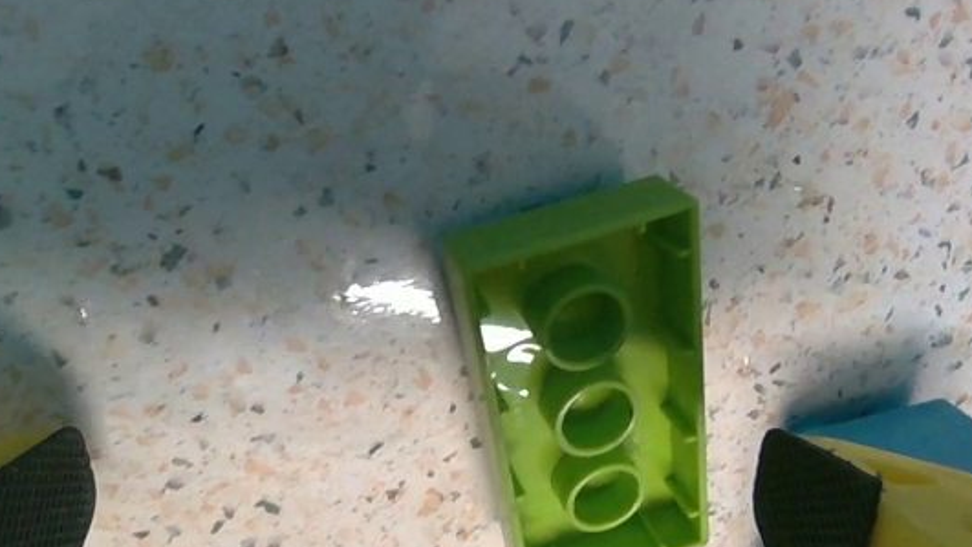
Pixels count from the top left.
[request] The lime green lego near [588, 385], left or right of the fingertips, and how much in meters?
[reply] Best guess: 0.023 m to the right.
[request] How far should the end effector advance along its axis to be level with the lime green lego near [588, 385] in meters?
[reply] It's 0.010 m.
